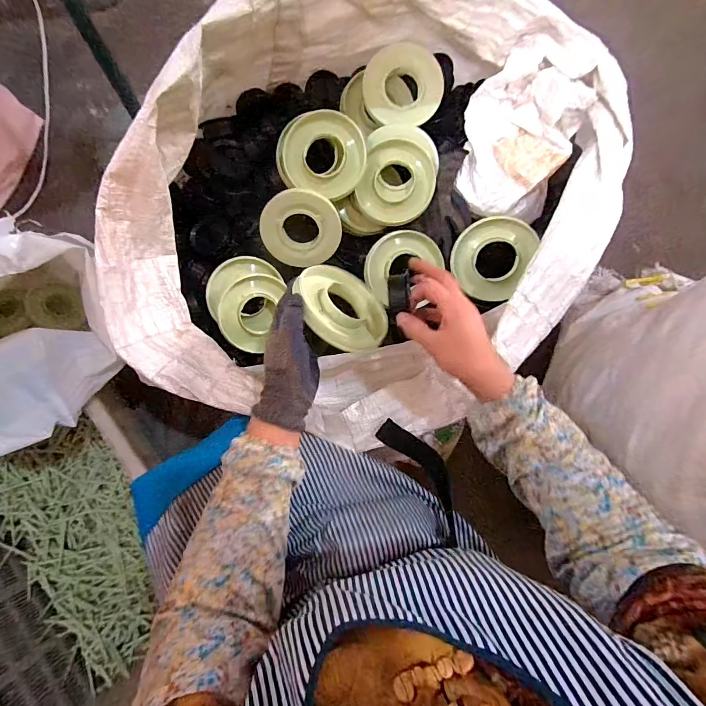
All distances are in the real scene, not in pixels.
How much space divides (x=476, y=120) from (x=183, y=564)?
27.98 inches

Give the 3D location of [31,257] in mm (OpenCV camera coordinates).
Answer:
(-444, -132, 471)

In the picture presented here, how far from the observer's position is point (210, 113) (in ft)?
1.88

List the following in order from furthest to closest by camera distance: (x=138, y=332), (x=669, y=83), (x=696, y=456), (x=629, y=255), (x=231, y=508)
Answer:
(x=669, y=83), (x=629, y=255), (x=138, y=332), (x=696, y=456), (x=231, y=508)

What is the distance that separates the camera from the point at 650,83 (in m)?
1.60

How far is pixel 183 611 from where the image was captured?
1.030 feet

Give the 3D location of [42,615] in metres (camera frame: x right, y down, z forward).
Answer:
(-0.626, 0.524, 0.716)

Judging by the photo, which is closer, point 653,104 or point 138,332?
point 138,332

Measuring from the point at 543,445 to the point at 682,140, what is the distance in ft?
6.10

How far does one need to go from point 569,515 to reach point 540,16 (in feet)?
2.01

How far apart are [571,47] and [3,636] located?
129.7 centimetres

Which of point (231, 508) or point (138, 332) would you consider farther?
point (138, 332)

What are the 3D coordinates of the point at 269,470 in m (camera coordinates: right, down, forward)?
(-0.084, 0.113, 0.362)

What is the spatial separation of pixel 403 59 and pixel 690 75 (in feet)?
5.07

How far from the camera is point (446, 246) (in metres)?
0.63

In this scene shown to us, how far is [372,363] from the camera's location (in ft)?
1.81

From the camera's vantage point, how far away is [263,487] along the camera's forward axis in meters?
0.36

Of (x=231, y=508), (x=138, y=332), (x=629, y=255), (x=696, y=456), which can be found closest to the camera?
(x=231, y=508)

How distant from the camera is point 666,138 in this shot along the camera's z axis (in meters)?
1.60

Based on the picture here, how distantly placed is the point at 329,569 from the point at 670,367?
0.49 metres

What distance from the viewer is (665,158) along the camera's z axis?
1.62 metres

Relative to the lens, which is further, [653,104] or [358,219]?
[653,104]

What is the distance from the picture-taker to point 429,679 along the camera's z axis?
0.23 m
